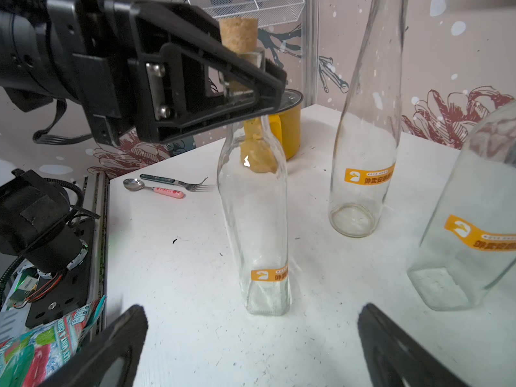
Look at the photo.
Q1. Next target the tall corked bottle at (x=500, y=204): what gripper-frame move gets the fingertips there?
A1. 18.2 centimeters to the right, 0.8 centimeters up, 7.8 centimeters forward

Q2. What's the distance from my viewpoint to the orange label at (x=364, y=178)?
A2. around 26.7 centimeters

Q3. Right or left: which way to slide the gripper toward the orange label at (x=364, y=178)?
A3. right

